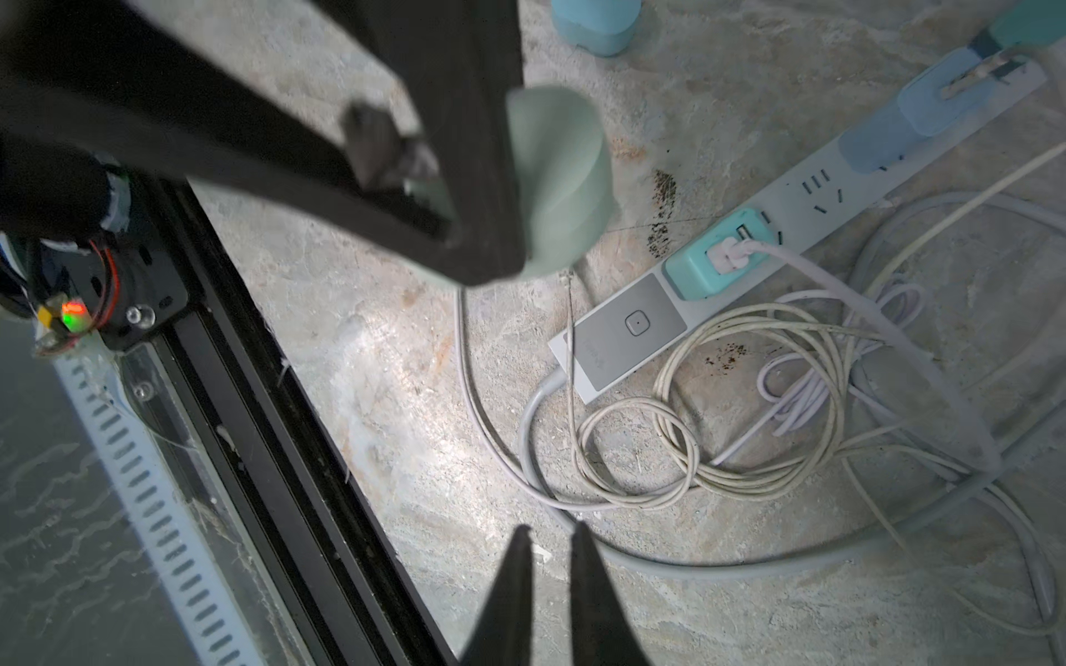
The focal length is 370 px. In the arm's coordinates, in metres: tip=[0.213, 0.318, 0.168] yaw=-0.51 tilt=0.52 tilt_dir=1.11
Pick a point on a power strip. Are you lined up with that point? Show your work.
Power strip: pixel (819, 195)
Where the gripper would land: (549, 423)
Error right in the picture ≈ 0.160 m
Error up in the picture ≈ 0.135 m
Picture right, in the arm's axes = (cos(yaw), sin(yaw)) = (cos(-0.51), sin(-0.51)) = (0.873, -0.488)
Picture up, in the arm's axes = (-sin(yaw), cos(yaw)) = (0.488, 0.873)
Move = error right × picture right + error up × picture up = 0.160 × (0.873, -0.488) + 0.135 × (0.488, 0.873) = (0.206, 0.040) m
Goal = tip + move = (0.213, 0.318) + (0.206, 0.040) = (0.419, 0.358) m
Length of the move = √(0.206² + 0.040²) = 0.210 m
Lined up (within 0.02 m)? 0.210 ≥ 0.02, so no
